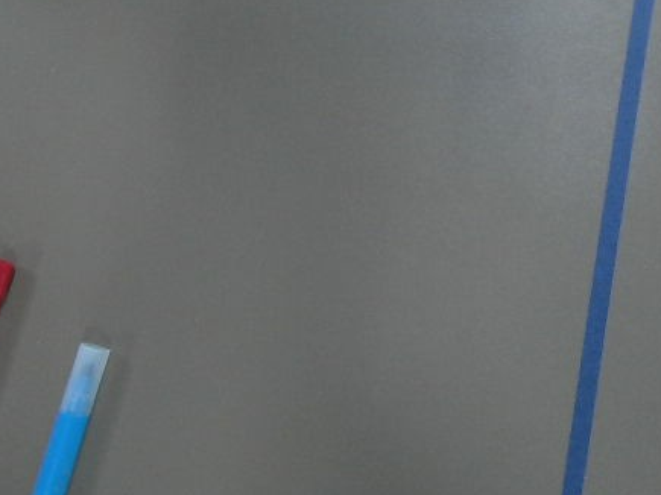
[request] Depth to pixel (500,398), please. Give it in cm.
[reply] The camera is 35 cm from pixel (500,398).
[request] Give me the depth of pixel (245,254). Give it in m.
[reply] Approximately 0.37 m.
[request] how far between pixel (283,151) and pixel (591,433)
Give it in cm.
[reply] Best guess: 22 cm.
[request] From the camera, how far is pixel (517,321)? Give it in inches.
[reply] 14 in.
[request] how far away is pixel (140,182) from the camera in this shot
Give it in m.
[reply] The depth is 0.38 m.
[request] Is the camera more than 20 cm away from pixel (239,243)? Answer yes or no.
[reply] Yes
